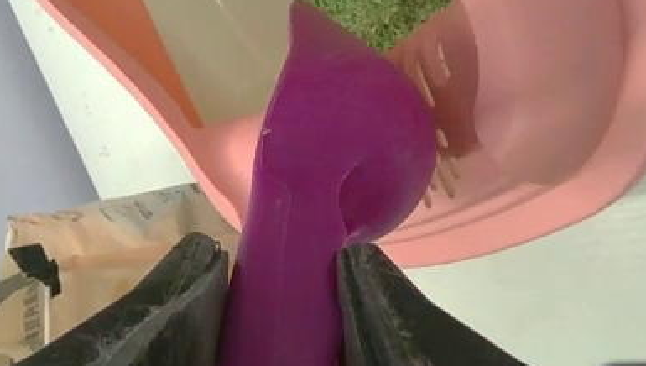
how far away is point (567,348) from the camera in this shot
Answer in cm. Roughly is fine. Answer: ~35 centimeters.
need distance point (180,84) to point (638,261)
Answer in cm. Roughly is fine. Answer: ~23 centimeters.
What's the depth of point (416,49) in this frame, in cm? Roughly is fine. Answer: ~23 centimeters.
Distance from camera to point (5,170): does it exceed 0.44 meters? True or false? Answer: True.
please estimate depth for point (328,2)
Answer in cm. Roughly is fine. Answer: ~38 centimeters.
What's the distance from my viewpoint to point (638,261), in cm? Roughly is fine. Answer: ~30 centimeters.
